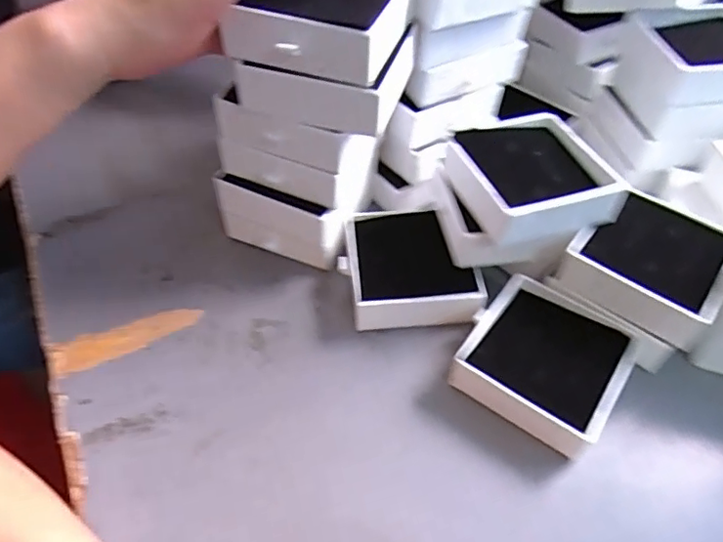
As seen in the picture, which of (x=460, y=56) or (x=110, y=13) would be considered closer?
(x=110, y=13)

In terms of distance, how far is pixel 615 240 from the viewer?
364mm

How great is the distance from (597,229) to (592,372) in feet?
0.32

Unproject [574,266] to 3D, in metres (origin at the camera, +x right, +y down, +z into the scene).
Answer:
(0.142, -0.003, 0.369)

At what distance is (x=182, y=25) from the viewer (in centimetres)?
26.2

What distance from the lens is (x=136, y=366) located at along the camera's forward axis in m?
0.38

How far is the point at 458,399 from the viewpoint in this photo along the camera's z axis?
35.9cm

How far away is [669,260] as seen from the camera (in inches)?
13.83

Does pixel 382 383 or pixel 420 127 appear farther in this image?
pixel 420 127

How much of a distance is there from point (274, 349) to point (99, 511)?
136 millimetres

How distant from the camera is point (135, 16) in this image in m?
0.26

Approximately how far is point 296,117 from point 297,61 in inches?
1.50

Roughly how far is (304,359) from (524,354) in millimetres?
143

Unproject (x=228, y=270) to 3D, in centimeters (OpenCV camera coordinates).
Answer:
(-10.4, -0.1, 43.8)

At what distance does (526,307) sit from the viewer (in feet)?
1.25

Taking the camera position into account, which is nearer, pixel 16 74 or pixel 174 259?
pixel 16 74

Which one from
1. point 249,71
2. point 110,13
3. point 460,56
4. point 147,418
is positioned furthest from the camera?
point 460,56

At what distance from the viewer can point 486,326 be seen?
36.2 centimetres

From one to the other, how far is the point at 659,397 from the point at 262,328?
272 millimetres

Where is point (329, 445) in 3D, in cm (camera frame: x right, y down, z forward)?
(-1.9, 10.5, 33.8)

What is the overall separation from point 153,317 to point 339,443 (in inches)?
6.47

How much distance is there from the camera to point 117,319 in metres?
0.40

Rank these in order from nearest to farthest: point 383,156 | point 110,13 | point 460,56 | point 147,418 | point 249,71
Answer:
point 110,13 → point 249,71 → point 147,418 → point 460,56 → point 383,156
